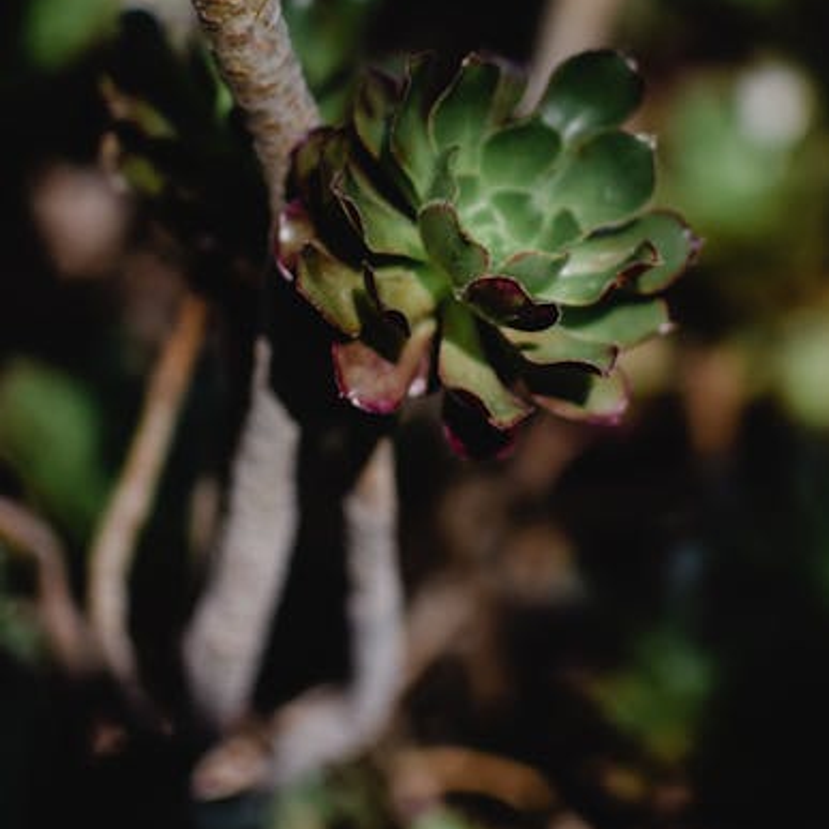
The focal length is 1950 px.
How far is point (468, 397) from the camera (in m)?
0.397
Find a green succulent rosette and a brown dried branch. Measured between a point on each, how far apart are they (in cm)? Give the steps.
Green succulent rosette: pixel (483, 240), depth ≈ 43.3 cm
Brown dried branch: pixel (140, 489), depth ≈ 54.6 cm
Gap in the image plane ≈ 12.1 cm
Depth gap = 54.6 - 43.3 = 11.3 cm
Straight-line distance = √(gap in the image plane² + depth gap²) = √(12.1² + 11.3²) = 16.6 cm
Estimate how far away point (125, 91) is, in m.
0.464
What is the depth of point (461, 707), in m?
0.717
